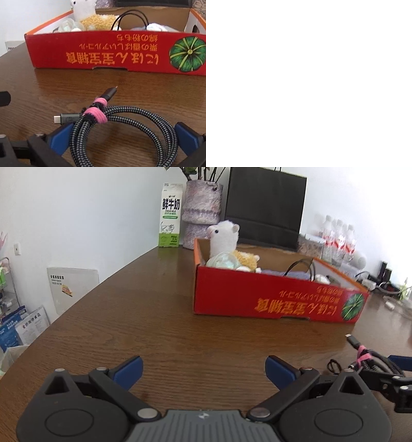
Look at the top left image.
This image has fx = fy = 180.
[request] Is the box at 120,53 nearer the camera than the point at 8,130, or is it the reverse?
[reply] point at 8,130
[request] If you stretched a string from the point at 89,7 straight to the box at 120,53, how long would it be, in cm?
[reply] 19.7
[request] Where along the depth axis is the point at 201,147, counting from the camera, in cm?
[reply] 7.1
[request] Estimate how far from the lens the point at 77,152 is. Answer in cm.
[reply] 11.3
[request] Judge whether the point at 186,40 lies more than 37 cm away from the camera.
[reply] No
